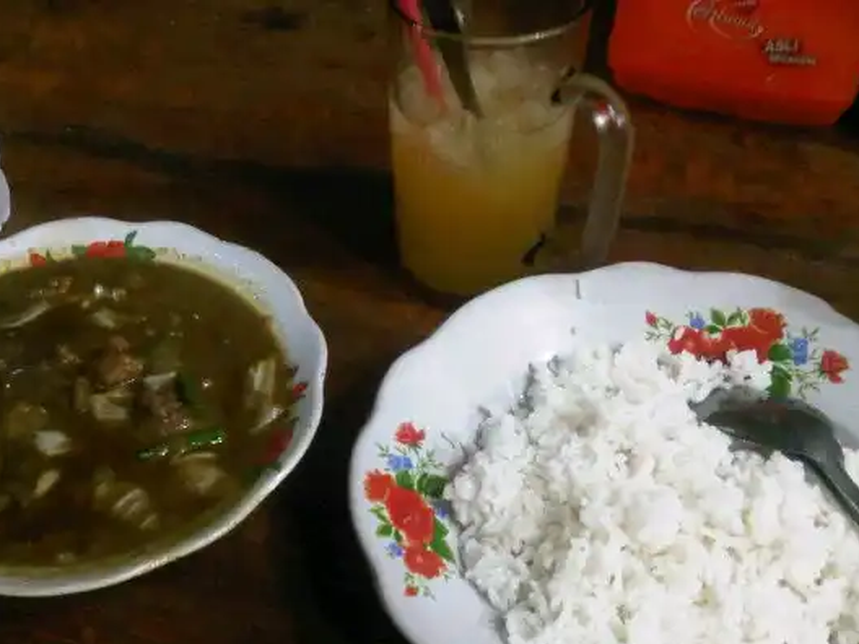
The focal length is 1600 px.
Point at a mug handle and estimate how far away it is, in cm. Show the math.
Position in the image: (606, 161)
Edges: (599, 78), (606, 261)
Size in pixels = √((606 - 599)² + (261 - 78)²) = 183 px
True size ≈ 7.5 cm
Depth = focal length · true size / size in pixels = 1600 · 7.5 / 183 = 65.6 cm
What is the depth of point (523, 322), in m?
0.66
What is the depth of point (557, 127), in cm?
67.9
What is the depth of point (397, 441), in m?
0.61
